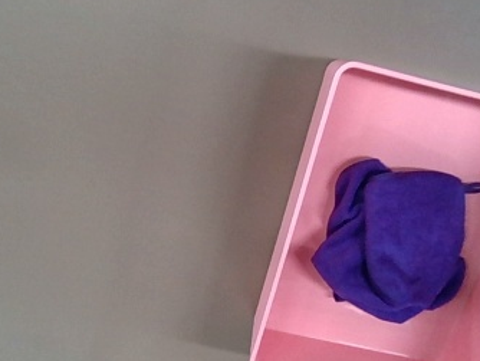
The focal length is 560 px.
Does the cloth at (387, 259) have a width smaller than 300 mm? Write 1 for yes and 0 for no.
1

To be horizontally centred in the wrist-camera photo, does the cloth at (387, 259) need to move right or left?
left

